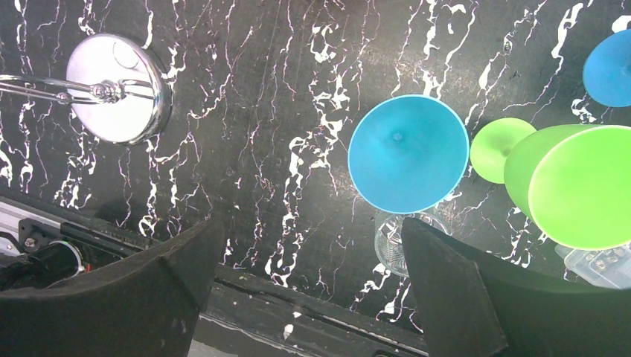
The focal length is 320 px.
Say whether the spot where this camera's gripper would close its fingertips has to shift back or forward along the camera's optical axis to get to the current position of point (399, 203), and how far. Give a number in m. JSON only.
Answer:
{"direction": "forward", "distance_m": 0.095}

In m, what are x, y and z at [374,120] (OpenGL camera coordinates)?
(0.045, 0.046, -0.246)

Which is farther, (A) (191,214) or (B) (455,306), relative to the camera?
(A) (191,214)

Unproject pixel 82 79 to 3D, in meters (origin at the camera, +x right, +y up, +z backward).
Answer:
(-0.304, 0.133, -0.415)

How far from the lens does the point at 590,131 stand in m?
0.200

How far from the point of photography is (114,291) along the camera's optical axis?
0.228 ft

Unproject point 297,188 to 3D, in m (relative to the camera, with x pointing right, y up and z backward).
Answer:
(-0.025, -0.009, -0.425)

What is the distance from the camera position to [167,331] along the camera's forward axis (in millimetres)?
93

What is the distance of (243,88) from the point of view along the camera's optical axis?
0.404 meters

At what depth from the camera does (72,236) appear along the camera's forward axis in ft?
1.701

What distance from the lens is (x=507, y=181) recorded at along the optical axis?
0.266m

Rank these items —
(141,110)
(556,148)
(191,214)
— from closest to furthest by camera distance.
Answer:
(556,148), (141,110), (191,214)

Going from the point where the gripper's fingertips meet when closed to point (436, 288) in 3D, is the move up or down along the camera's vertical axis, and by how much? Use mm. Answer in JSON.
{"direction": "down", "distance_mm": 18}

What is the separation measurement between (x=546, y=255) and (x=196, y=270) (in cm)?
42.3

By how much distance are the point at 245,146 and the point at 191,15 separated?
0.564 feet

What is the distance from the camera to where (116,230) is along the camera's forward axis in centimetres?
50.1

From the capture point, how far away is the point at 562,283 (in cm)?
7.1

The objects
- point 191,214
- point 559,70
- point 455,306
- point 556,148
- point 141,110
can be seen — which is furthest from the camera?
point 191,214

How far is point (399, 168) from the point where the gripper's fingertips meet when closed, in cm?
17.2

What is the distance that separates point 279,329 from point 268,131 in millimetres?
299

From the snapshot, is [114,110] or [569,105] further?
[114,110]

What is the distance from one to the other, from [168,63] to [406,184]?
34.2 centimetres

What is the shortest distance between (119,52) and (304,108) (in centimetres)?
24.4

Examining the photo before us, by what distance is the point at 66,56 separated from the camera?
17.32 inches

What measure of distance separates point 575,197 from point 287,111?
29.8cm

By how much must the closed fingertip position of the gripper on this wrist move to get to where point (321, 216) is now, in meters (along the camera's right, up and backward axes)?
(0.015, -0.029, -0.279)

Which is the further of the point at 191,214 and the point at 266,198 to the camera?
the point at 191,214
